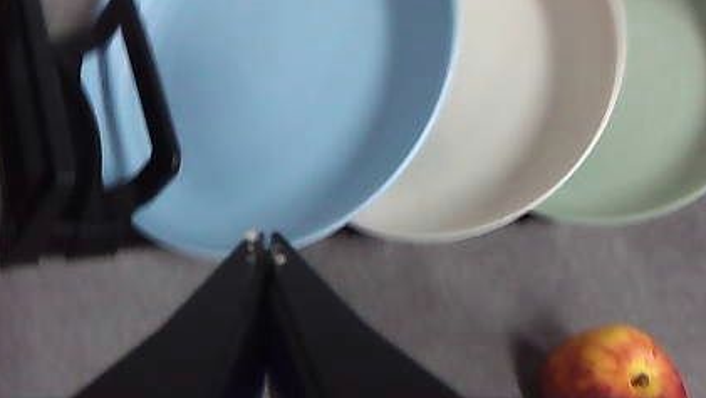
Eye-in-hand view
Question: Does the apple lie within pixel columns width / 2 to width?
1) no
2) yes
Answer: 2)

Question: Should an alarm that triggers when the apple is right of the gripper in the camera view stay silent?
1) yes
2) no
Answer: 2)

